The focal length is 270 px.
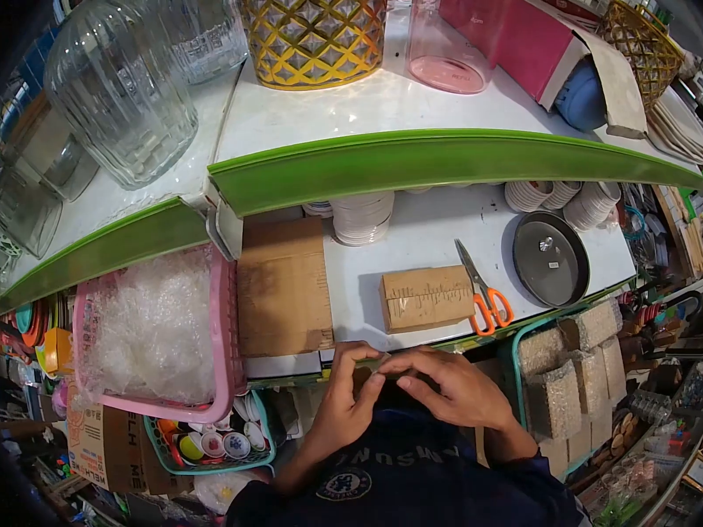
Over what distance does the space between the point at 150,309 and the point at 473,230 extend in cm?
65.1

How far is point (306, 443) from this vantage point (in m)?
0.276

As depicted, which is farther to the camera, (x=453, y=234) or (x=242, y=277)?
(x=453, y=234)

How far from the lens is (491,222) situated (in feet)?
1.654

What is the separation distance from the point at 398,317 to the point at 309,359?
0.578 feet

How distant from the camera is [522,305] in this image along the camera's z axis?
0.440 m

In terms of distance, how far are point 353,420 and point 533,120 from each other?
0.320 meters

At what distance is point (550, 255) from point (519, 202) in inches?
5.35

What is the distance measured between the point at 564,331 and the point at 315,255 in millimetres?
578

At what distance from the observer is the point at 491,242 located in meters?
0.489

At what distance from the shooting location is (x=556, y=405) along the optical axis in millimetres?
349

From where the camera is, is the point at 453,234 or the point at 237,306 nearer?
the point at 237,306

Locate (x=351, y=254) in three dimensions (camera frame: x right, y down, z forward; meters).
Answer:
(0.001, -0.016, 0.487)

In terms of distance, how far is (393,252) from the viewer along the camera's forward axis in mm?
494

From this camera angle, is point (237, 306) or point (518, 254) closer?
point (237, 306)

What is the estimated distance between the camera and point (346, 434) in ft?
0.835

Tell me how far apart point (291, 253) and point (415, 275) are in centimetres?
21.4

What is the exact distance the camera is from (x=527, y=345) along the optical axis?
480 mm

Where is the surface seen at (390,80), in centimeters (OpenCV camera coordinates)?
(2.5, -12.4, 15.0)

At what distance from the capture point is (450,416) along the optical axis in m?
0.222

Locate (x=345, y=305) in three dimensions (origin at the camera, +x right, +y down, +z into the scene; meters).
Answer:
(-0.011, 0.073, 0.462)
